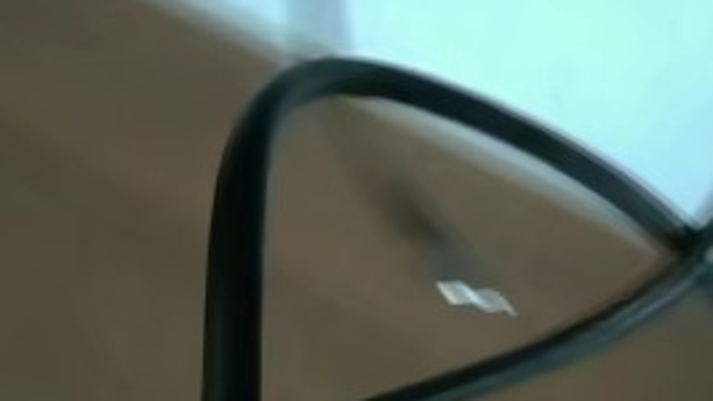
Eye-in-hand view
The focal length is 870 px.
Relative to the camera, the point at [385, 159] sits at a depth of 0.621 metres.
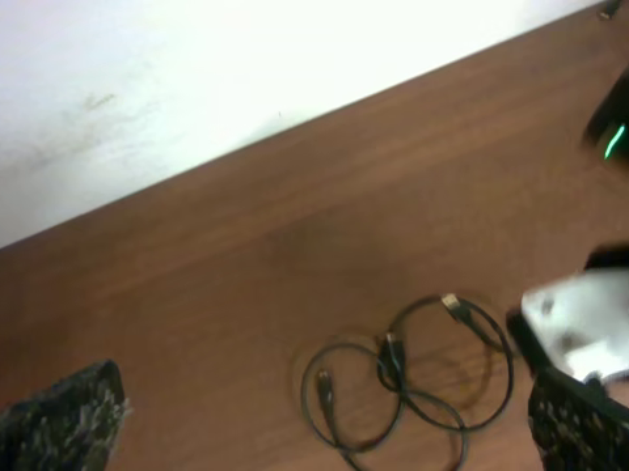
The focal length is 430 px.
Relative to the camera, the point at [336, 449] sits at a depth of 0.467 metres.
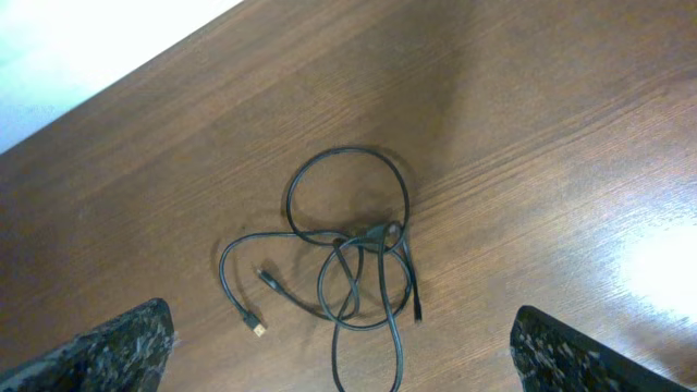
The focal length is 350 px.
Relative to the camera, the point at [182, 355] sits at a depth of 0.489 metres.
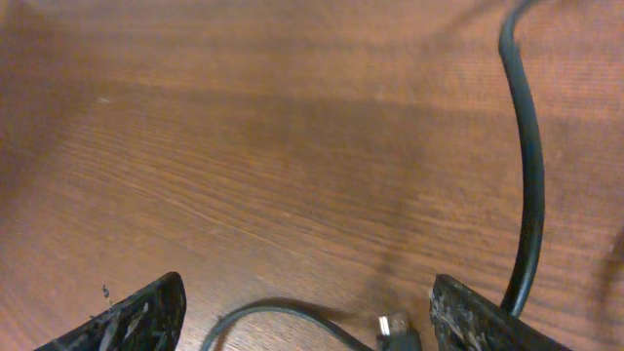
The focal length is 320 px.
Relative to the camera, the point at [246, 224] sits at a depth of 0.229 metres.
